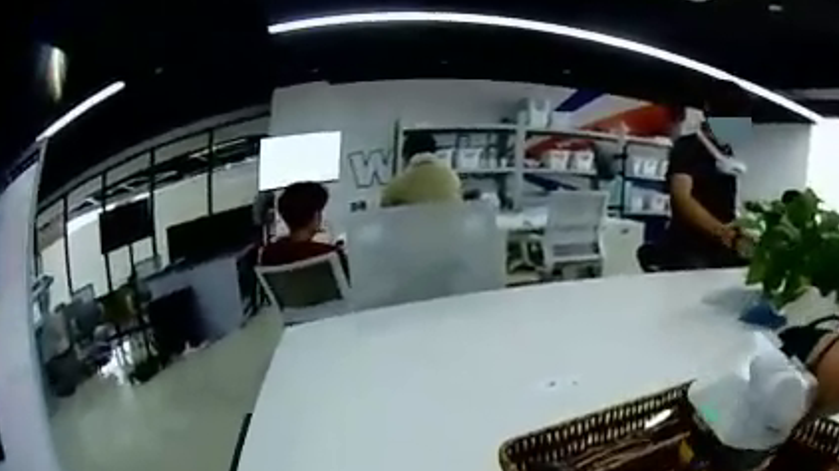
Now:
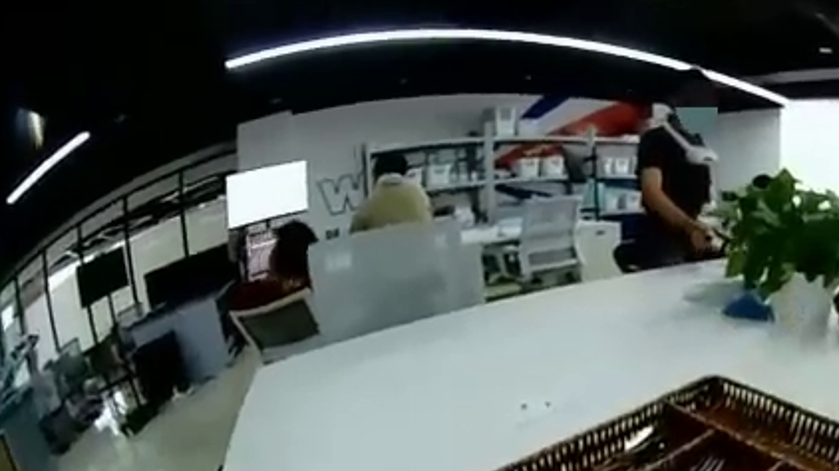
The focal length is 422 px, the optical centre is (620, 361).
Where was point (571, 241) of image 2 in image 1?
[595, 236]
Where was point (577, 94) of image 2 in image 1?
[612, 92]
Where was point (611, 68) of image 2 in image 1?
[648, 69]
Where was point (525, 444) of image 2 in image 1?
[557, 413]
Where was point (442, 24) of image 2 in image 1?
[486, 11]
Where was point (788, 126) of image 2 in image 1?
[817, 143]
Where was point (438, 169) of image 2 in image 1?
[468, 153]
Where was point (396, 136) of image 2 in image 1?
[430, 116]
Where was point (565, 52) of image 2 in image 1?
[605, 50]
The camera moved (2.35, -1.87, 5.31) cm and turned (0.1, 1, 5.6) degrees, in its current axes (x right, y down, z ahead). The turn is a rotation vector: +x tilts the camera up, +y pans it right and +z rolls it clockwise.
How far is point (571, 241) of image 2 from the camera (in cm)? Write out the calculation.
Match in image 1: (595, 236)
Lens distortion: small
Corrected for the turn = (595, 236) rotated by (-0.1, -1, -5.6) degrees = (576, 240)
Disparity in x = 576 - 571 = 5 px, too small to triangulate
Depth by eye ≈ 282.8 cm
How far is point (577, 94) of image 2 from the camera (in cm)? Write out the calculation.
Match in image 1: (612, 92)
Lens distortion: too large to triangulate
Depth by eye ≈ 456.6 cm
